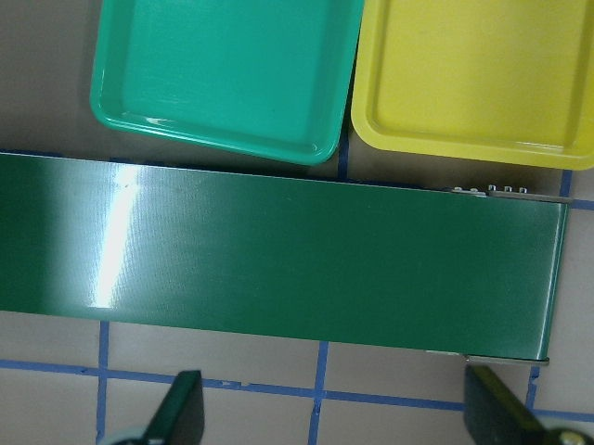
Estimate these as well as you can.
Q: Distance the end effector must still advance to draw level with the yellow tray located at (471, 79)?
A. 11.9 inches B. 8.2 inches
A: A
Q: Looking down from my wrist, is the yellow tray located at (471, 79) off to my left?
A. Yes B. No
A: B
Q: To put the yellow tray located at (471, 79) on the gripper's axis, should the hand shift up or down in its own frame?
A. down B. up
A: B
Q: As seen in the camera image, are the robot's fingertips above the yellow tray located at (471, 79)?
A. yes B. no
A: B
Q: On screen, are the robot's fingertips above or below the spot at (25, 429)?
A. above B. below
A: A
